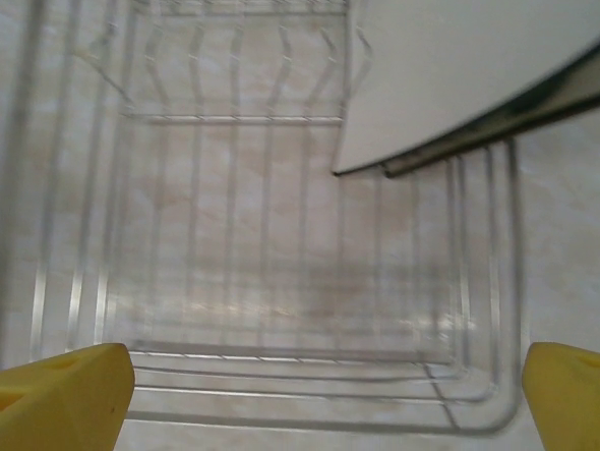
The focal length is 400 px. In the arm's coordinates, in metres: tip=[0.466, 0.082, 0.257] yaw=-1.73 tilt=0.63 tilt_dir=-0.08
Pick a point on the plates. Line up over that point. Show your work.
Plates: at (478, 56)
Spot straight below the gripper: (343, 306)
Error right in the picture ~ 0.071 m
Error up in the picture ~ 0.127 m
Picture right, in the arm's axes = (cos(yaw), sin(yaw)) = (cos(-1.73), sin(-1.73)) = (-0.159, -0.987)
Picture up, in the arm's axes = (-sin(yaw), cos(yaw)) = (0.987, -0.159)
Move = error right * picture right + error up * picture up = 0.071 * (-0.159, -0.987) + 0.127 * (0.987, -0.159) = (0.114, -0.090) m
Goal = tip + move = (0.466, 0.082) + (0.114, -0.090) = (0.580, -0.008) m
Distance to move = sqrt(0.114**2 + (-0.090)**2) = 0.145 m
Lined up before moving (within 0.02 m)? 0.145 >= 0.02, so no
